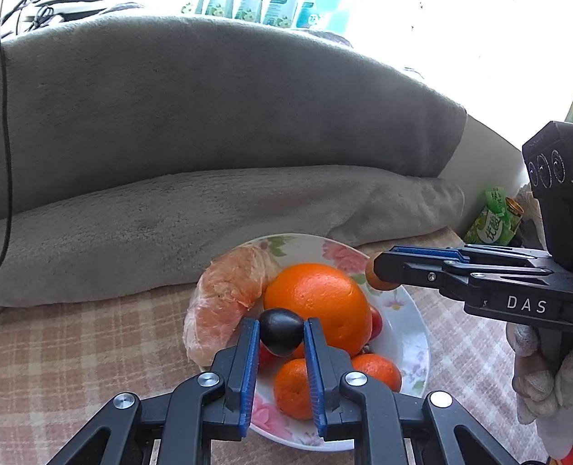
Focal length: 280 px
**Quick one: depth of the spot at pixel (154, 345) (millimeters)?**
I'd say 173 millimeters.

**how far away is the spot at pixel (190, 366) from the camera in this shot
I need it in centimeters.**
Around 16.9 centimeters.

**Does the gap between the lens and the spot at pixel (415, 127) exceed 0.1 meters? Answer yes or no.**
Yes.

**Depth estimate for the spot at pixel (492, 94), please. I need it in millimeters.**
The depth is 1465 millimeters.

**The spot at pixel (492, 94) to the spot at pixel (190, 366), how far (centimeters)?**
My estimate is 234.9 centimeters.

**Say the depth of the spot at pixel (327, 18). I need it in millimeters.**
453 millimeters.

